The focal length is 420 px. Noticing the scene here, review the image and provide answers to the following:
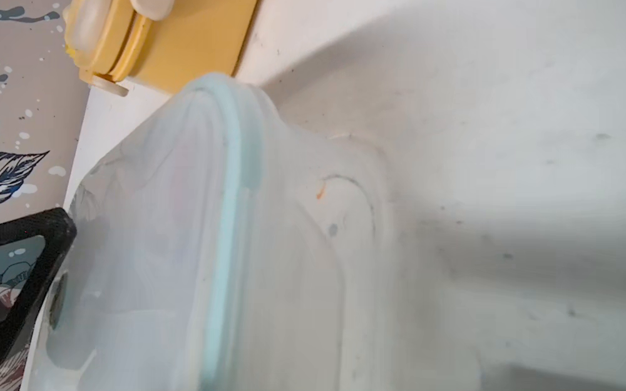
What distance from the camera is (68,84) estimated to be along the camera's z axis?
0.719 metres

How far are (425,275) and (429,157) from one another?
0.033 meters

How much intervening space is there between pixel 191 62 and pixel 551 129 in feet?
0.604

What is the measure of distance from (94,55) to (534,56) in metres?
0.202

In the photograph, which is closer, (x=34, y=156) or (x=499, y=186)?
(x=499, y=186)

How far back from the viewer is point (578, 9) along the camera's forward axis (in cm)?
11.2

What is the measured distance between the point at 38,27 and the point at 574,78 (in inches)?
33.19

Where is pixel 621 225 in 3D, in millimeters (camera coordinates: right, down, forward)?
(63, 6, 96)

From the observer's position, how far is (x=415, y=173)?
0.448ft

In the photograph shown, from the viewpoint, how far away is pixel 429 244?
129mm

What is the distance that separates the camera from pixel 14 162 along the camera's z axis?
660mm

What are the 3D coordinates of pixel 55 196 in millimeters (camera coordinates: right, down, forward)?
(-461, 1, 698)

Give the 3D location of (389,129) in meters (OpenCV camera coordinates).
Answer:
(0.025, -0.021, 0.149)

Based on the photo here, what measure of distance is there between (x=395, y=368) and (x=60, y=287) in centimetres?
15.2

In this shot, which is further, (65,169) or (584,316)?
(65,169)

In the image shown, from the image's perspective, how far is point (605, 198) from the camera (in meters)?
0.099

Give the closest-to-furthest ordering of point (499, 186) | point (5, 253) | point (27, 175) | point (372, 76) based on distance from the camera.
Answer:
point (499, 186)
point (372, 76)
point (5, 253)
point (27, 175)

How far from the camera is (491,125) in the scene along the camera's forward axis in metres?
0.121

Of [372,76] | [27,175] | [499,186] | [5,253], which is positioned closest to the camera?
[499,186]

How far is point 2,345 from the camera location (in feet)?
0.577

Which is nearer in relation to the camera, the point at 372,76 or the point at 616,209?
the point at 616,209

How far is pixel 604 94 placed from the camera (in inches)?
4.08

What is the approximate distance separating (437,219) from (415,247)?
0.40 inches
